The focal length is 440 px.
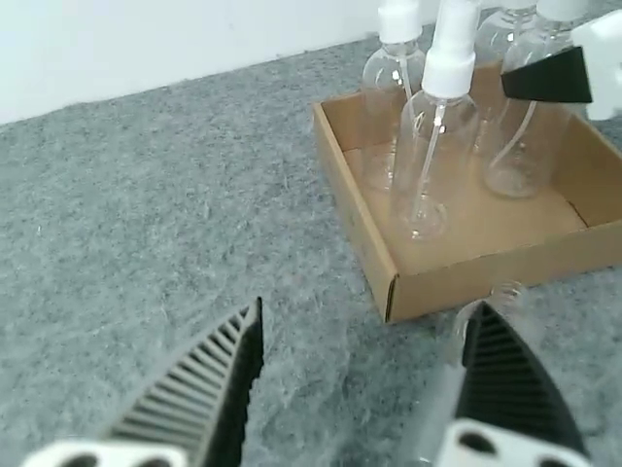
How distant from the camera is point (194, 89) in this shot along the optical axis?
46.1 cm

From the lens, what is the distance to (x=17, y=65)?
0.450 metres

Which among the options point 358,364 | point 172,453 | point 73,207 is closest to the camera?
point 172,453

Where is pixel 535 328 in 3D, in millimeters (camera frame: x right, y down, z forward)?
(132, 53, 257)

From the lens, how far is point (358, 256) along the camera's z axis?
0.989ft

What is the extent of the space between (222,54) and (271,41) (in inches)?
2.31

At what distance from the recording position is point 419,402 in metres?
0.240

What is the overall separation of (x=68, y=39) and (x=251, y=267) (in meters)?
0.328

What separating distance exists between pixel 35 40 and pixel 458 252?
0.451m

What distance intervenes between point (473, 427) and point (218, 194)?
0.316 meters

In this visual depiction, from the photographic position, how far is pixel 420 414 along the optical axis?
0.236 metres

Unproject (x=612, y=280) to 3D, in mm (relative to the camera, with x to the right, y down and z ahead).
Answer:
(187, 27, 272)

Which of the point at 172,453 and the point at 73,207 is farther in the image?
the point at 73,207

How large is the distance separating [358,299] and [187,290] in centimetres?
11.9

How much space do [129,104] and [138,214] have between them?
15.9 centimetres

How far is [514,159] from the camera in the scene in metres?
0.320

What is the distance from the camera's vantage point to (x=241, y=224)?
0.341 m

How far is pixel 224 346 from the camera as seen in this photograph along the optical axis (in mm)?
102

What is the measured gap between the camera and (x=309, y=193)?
0.356 metres

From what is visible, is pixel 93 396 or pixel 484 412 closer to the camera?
pixel 484 412

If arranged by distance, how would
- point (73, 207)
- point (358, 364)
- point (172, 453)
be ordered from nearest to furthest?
point (172, 453) < point (358, 364) < point (73, 207)

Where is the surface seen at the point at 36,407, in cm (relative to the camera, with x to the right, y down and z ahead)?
(-16.2, 10.1, 26.0)

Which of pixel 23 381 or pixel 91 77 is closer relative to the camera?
pixel 23 381
